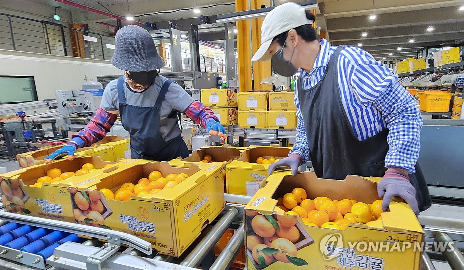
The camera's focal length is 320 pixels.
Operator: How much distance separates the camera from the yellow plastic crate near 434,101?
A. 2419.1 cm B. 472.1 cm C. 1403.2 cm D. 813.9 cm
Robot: B
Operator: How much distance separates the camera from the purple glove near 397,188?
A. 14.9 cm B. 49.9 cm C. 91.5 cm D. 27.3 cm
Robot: C
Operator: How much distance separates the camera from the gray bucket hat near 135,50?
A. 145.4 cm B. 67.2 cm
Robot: A
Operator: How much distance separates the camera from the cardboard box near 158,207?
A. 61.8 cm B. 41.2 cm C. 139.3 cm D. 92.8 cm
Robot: D
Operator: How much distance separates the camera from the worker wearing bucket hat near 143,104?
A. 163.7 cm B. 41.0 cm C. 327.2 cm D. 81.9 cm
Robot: A
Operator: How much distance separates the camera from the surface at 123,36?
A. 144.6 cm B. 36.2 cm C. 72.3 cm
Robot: A
